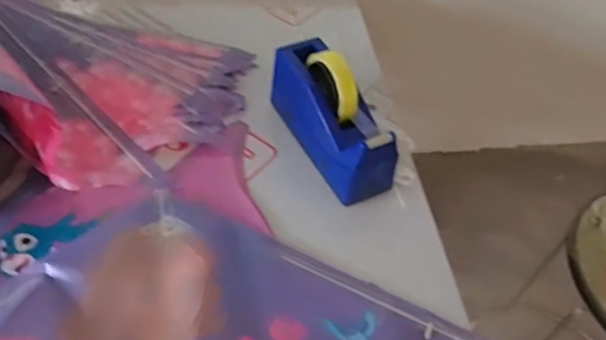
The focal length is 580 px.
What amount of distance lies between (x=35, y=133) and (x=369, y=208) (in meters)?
0.39

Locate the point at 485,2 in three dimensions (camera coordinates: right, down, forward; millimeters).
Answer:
(394, -363, 1254)

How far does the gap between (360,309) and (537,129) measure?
0.92 m

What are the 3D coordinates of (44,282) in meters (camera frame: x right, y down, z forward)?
(-0.260, 0.113, 0.583)

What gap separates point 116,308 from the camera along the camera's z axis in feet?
1.85

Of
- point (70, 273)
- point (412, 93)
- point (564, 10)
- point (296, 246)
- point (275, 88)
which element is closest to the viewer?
point (70, 273)

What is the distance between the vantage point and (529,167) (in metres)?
1.49

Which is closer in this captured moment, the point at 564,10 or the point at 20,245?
the point at 20,245

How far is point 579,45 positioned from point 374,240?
2.775 feet

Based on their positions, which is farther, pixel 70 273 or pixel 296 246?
pixel 296 246

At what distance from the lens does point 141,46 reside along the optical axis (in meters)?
0.78

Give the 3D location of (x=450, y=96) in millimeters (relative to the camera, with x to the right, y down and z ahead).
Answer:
(337, -169, 1328)

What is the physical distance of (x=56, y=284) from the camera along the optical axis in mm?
585

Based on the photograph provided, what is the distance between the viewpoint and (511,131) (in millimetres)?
1361

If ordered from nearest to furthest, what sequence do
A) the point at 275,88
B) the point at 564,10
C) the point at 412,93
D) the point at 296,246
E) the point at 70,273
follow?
the point at 70,273
the point at 296,246
the point at 275,88
the point at 564,10
the point at 412,93

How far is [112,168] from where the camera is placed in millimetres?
693

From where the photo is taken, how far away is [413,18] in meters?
1.29

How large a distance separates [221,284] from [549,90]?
3.247 ft

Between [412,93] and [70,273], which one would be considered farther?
[412,93]

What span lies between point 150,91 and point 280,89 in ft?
0.55

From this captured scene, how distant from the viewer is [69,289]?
0.58 metres

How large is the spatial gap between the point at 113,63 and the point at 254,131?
203 mm

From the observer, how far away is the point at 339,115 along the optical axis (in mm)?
684
